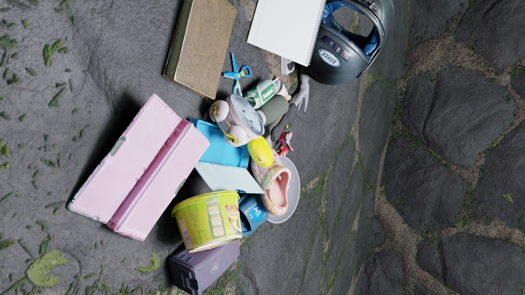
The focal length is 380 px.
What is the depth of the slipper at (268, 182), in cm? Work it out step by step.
Edges: (253, 158), (272, 214)
True size parallel to the image plane ≈ 15.6 cm
Size in pixels = √((272 − 253)² + (214 − 158)²) = 59 px
Depth = focal length × true size / size in pixels = 380 × 15.6 / 59 = 100.5 cm
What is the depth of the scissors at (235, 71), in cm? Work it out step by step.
Edges: (230, 52), (242, 96)
True size parallel to the image plane ≈ 11.2 cm
Size in pixels = √((242 − 230)² + (96 − 52)²) = 46 px
Depth = focal length × true size / size in pixels = 380 × 11.2 / 46 = 92.5 cm
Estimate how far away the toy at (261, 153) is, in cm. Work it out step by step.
Edges: (253, 139), (267, 166)
True size parallel to the image plane ≈ 7.9 cm
Size in pixels = √((267 − 253)² + (166 − 139)²) = 30 px
Depth = focal length × true size / size in pixels = 380 × 7.9 / 30 = 100.1 cm
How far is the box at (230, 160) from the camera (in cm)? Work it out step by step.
Edges: (189, 119), (261, 193)
True size parallel to the image plane ≈ 24.1 cm
Size in pixels = √((261 − 189)² + (193 − 119)²) = 103 px
Depth = focal length × true size / size in pixels = 380 × 24.1 / 103 = 88.9 cm
